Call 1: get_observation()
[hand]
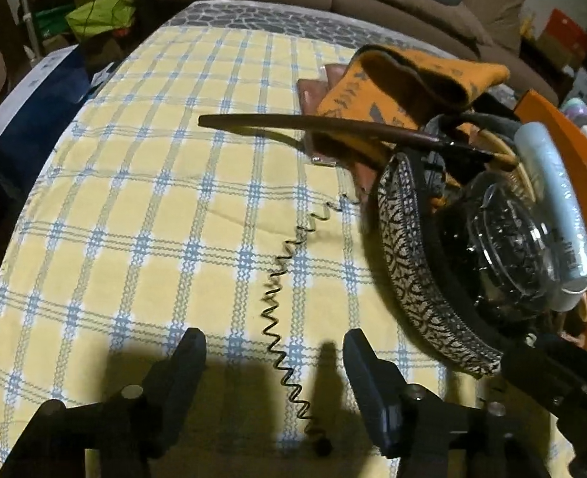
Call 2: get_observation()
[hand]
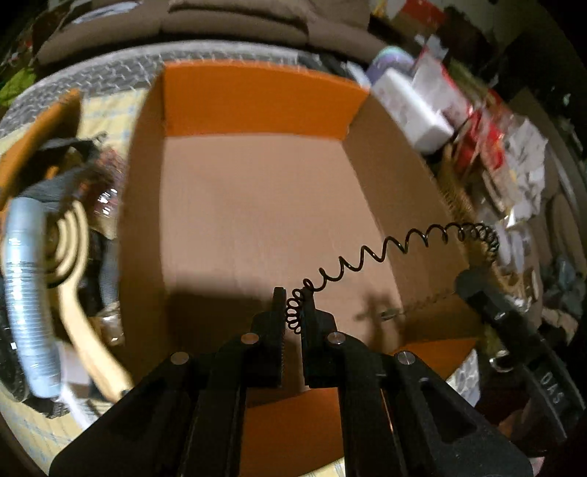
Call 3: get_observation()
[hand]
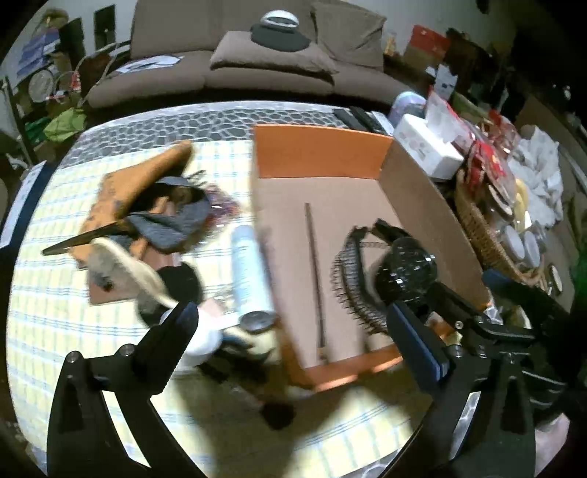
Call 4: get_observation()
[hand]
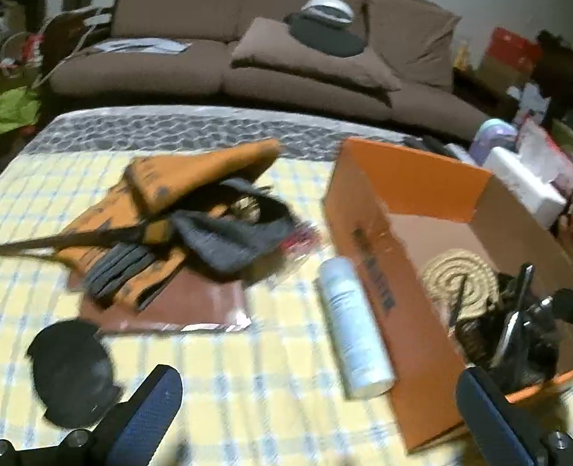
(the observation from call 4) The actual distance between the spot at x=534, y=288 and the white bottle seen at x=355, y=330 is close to 27 cm.
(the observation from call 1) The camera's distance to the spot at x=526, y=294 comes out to 11 cm.
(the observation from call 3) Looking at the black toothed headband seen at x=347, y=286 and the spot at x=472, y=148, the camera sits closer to the black toothed headband seen at x=347, y=286.
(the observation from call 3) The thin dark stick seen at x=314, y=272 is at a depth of 27 cm.
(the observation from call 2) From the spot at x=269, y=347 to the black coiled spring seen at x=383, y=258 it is 21 cm.
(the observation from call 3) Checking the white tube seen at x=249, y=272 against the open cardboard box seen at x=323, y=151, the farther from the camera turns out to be the open cardboard box.
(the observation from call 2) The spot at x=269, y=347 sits 7 cm from the camera.
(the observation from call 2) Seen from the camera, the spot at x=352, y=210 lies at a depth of 26 cm.
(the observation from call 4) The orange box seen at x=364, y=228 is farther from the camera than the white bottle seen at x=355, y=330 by 5 cm.
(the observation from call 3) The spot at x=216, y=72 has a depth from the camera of 73 cm.
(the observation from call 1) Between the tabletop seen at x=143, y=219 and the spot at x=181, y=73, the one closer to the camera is the tabletop seen at x=143, y=219.
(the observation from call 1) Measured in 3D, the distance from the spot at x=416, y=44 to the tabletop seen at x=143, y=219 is 58 cm.
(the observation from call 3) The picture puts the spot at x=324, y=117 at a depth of 52 cm.
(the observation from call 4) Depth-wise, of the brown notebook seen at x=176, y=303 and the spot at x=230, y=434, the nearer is the spot at x=230, y=434.
